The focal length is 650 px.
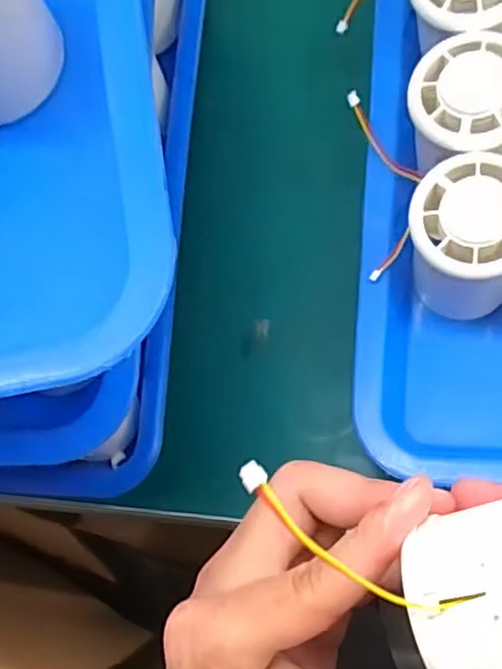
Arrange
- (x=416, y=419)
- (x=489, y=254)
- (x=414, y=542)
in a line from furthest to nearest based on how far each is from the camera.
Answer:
(x=416, y=419), (x=489, y=254), (x=414, y=542)

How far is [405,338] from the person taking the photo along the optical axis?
0.334m

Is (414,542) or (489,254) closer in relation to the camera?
(414,542)

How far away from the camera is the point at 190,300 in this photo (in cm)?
35.4

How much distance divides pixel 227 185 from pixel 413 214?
0.374 ft

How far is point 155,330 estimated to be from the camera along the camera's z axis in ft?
1.147

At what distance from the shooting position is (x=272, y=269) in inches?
14.80

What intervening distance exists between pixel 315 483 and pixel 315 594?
1.58 inches

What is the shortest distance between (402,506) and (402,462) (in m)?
0.129

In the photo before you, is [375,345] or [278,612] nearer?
[278,612]

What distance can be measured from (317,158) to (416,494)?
0.266 metres

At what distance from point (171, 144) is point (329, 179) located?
8.5 cm

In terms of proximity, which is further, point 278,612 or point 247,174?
point 247,174

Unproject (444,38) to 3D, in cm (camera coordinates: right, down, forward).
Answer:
(9.1, -12.8, 33.0)

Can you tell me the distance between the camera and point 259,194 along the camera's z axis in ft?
1.258

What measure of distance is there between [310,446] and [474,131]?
6.77 inches

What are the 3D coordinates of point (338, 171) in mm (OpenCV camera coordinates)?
(51, -84, 393)

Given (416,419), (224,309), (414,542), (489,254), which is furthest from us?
(224,309)

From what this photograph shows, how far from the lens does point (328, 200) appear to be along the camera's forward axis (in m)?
0.390

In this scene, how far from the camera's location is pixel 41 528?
34.18 inches

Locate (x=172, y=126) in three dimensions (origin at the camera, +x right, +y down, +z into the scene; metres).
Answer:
(-0.037, -0.100, 0.387)

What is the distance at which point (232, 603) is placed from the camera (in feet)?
0.570

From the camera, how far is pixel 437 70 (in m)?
0.326
